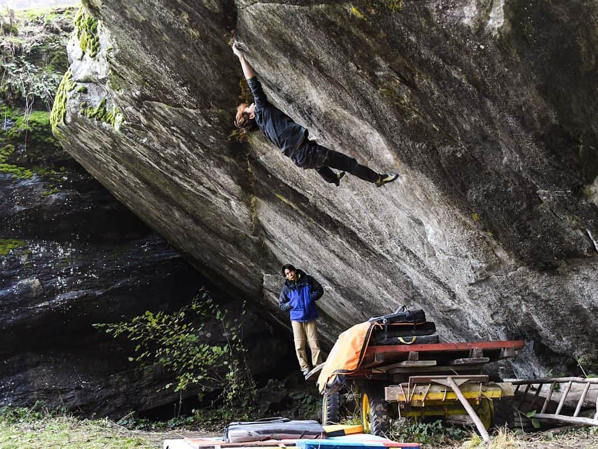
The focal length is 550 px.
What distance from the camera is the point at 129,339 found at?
1214cm

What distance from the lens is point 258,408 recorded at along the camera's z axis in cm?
1241

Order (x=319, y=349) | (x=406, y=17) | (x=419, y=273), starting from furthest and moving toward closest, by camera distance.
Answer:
(x=319, y=349), (x=419, y=273), (x=406, y=17)

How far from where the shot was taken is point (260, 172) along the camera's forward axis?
7760 millimetres

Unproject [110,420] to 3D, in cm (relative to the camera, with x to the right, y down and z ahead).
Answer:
(-382, 398, 1119)

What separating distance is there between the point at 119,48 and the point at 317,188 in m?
2.94

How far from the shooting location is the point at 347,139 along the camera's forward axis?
19.7 ft

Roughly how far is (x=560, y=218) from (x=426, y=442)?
9.21 feet

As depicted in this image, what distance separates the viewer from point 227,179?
812 cm

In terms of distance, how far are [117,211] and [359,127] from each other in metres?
7.61

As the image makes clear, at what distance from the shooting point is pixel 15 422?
10119 mm

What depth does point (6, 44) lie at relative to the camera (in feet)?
36.7

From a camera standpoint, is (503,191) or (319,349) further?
(319,349)

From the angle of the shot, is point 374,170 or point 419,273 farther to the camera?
point 419,273

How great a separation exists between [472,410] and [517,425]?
139 cm

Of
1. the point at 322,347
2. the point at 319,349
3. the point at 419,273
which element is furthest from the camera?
the point at 322,347

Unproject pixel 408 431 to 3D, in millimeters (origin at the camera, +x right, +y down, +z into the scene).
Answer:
(1266, 2379, 6322)

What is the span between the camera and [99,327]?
459 inches

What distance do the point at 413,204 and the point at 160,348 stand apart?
317 inches

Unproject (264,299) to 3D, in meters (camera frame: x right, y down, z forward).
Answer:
(-0.73, 1.60, 11.78)

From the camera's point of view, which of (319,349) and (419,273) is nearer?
(419,273)

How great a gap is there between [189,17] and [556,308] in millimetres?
5343

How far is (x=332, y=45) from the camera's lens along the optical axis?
505 cm
